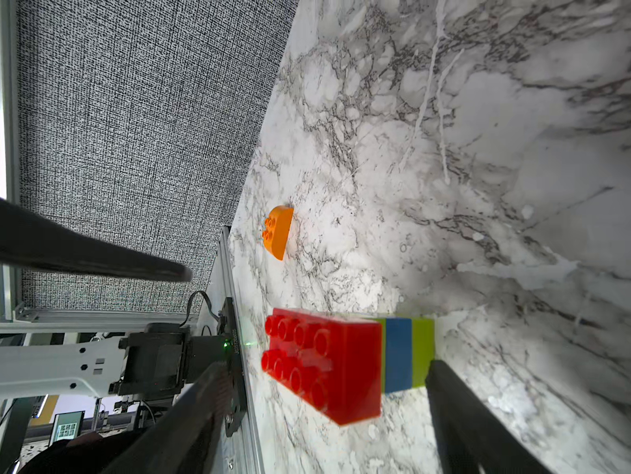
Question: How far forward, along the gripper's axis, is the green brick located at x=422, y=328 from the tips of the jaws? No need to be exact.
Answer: 4 centimetres ahead.

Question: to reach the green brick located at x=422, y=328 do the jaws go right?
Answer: Yes.

